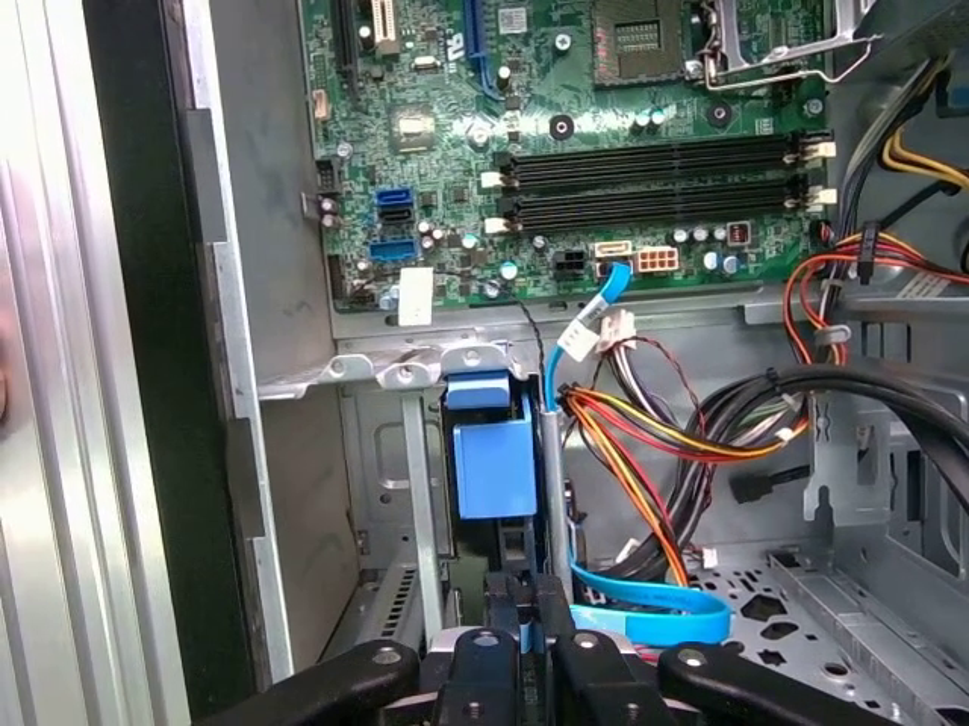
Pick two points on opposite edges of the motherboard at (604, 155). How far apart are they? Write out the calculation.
Real span ≈ 24.1 cm
Edge pixels: (315, 155), (830, 155)
Apparent span = 830 - 315 = 515 px
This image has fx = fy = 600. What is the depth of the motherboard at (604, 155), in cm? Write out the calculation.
Depth = focal length × real span / apparent span = 600 × 24.1 / 515 = 28.1 cm
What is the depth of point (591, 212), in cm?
28.8
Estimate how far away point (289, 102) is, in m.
0.270
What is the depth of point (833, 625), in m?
0.249
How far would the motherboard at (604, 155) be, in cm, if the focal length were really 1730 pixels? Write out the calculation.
Depth = focal length × real span / apparent span = 1730 × 24.1 / 515 = 81.0 cm
